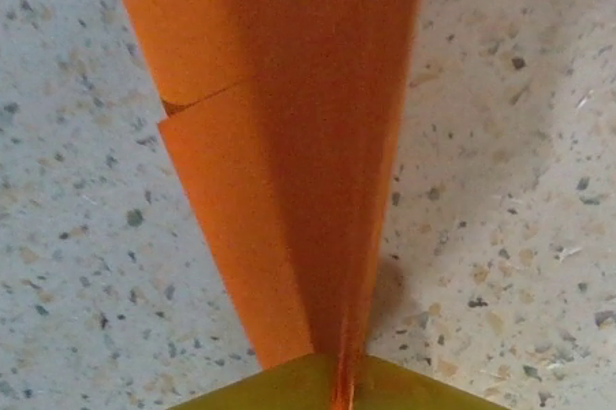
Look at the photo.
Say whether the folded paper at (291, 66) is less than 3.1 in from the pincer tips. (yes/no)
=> Yes
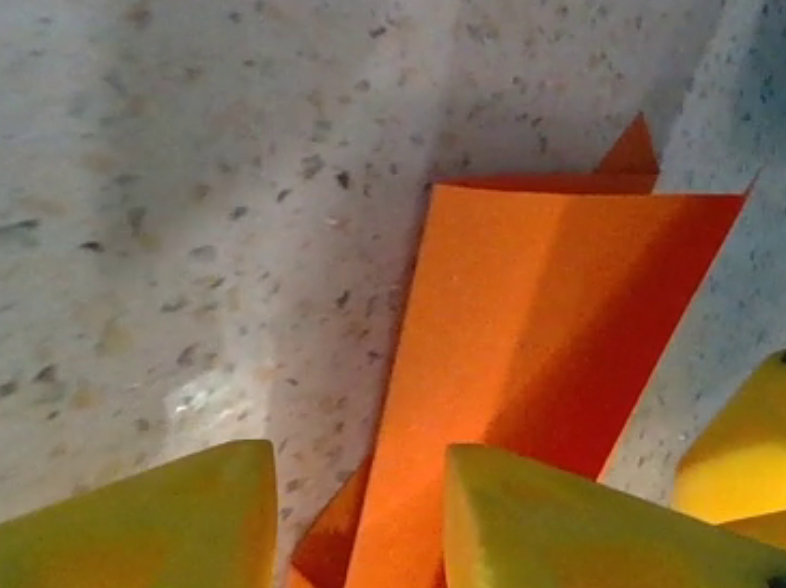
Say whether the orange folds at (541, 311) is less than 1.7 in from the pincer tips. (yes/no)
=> No
